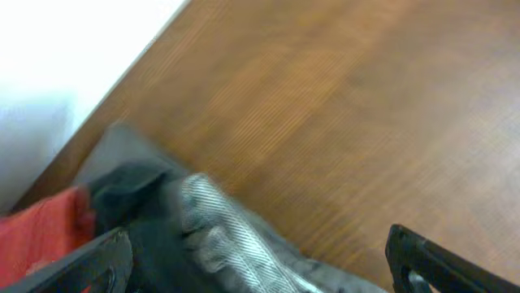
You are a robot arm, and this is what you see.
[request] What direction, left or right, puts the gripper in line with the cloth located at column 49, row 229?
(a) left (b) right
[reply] (a)
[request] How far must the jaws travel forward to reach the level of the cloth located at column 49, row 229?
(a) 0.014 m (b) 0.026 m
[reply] (b)
